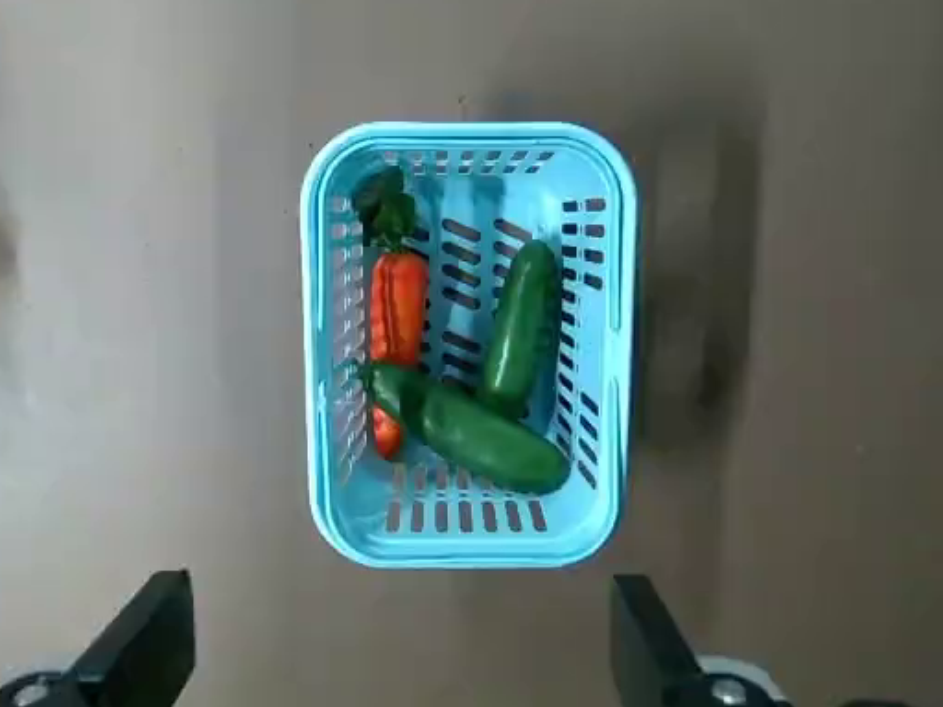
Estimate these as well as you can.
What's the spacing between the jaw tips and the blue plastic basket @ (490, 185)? 447 mm
